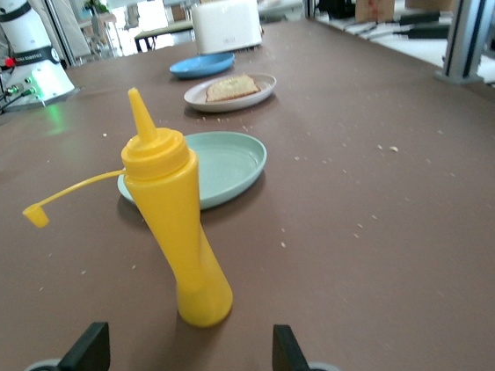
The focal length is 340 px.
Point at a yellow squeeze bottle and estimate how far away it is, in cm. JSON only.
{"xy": [162, 166], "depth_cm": 17.7}
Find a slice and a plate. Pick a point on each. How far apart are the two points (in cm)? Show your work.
Slice: at (236, 87), depth ≈ 72.6 cm
Plate: at (207, 65), depth ≈ 105.5 cm
Difference in the image plane ≈ 20.3 cm
Depth difference = 105.5 - 72.6 = 32.9 cm
Straight-line distance = √(difference in the image plane² + depth difference²) = √(20.3² + 32.9²) = 38.7 cm
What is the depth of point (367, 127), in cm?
50.9
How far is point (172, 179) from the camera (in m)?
0.181
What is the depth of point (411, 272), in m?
0.272
